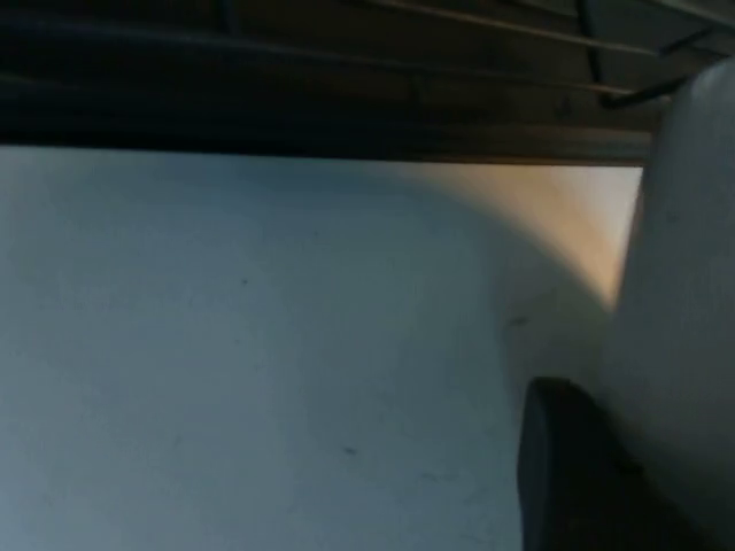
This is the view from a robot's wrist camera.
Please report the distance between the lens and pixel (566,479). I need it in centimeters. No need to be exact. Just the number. 8
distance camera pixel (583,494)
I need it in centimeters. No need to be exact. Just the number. 8
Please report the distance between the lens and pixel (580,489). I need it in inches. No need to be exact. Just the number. 3
